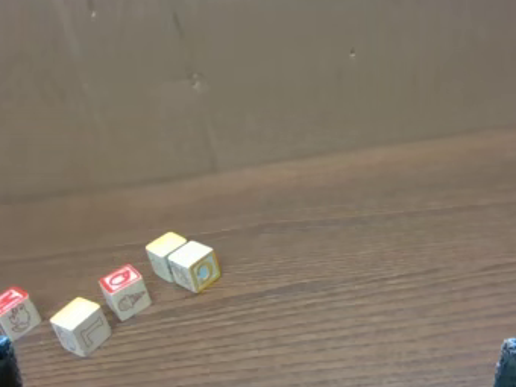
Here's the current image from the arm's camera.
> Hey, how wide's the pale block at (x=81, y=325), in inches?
roughly 1.6 in
